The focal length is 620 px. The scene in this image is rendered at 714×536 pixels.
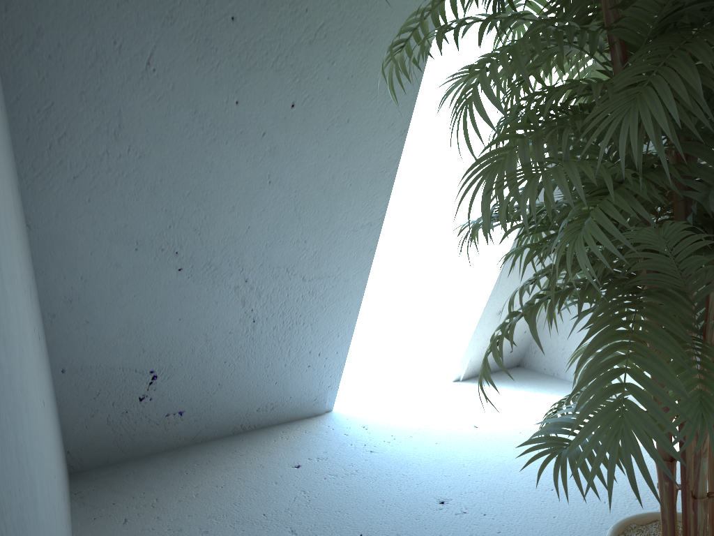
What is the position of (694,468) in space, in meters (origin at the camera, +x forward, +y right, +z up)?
(1.07, 0.58, -0.35)

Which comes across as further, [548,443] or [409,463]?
[409,463]

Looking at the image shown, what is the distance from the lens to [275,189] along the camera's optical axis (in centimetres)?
191

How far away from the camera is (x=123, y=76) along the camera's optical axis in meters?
1.51

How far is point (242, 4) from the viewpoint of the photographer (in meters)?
1.51

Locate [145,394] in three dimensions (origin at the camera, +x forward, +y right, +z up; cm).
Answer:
(228, -78, -47)

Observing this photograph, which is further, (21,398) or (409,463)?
(409,463)

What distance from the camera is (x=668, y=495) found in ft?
3.62

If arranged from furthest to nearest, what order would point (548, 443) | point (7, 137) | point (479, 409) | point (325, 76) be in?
point (479, 409)
point (325, 76)
point (7, 137)
point (548, 443)

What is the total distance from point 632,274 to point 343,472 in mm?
1402

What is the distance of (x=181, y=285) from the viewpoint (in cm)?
201

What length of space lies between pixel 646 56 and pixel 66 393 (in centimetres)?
201

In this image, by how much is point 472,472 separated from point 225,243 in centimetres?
113

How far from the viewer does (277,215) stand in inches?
78.1

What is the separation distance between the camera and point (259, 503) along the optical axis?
2.02 metres

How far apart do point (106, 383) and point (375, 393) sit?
133cm

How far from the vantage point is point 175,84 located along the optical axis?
157cm

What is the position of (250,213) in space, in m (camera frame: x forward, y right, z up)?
(1.94, -0.33, 0.17)

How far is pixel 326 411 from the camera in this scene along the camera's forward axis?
112 inches

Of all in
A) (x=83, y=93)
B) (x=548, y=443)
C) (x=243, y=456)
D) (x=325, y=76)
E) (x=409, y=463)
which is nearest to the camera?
(x=548, y=443)

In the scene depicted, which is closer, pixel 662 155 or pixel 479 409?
pixel 662 155

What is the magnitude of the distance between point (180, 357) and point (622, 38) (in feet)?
5.84

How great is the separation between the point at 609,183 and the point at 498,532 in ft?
3.98
